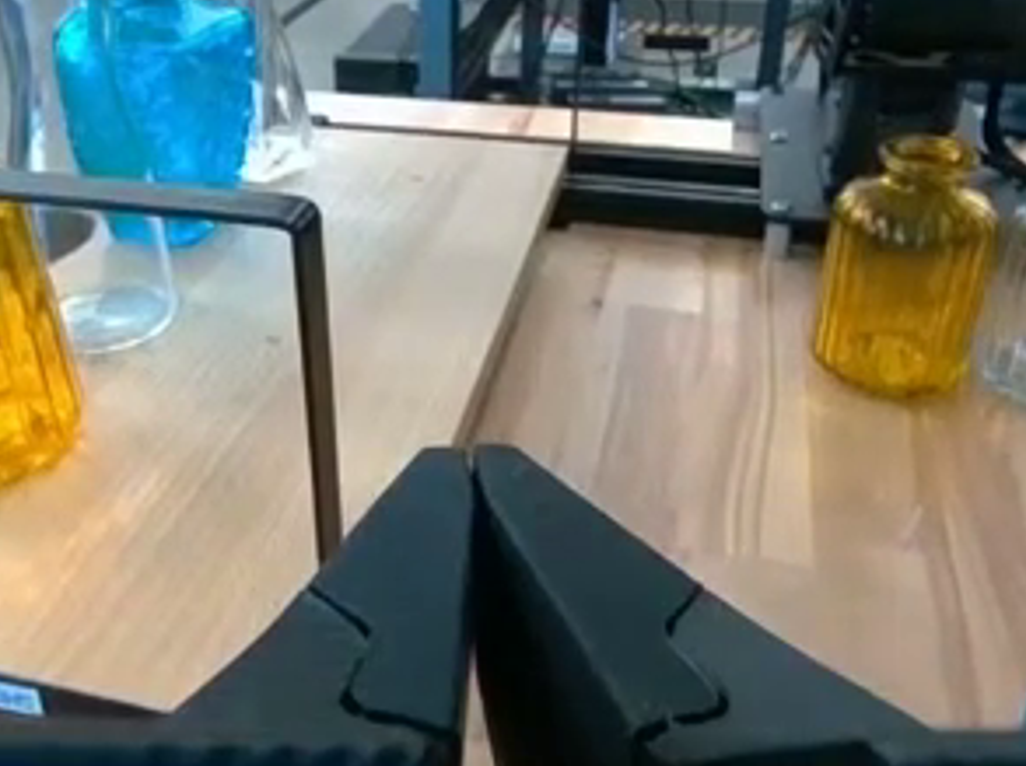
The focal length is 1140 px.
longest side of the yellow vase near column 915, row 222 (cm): 10.3
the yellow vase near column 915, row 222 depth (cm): 43.6
